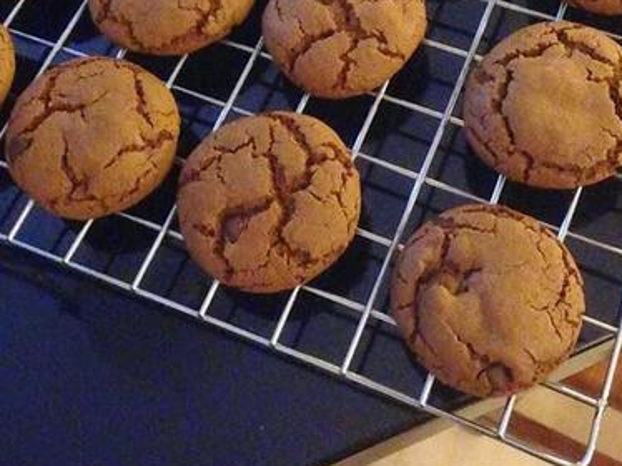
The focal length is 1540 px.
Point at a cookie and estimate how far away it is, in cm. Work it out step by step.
Pixel: (488, 298)
Endpoints: (414, 233), (559, 363)
Apparent span = sqrt((559 - 414)^2 + (363 - 233)^2) = 195 px
Actual span ≈ 6.3 cm
Depth = focal length * actual span / apparent span = 1540 * 6.3 / 195 = 49.8 cm
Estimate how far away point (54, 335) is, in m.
0.525
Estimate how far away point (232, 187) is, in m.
0.525
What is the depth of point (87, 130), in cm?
54.1
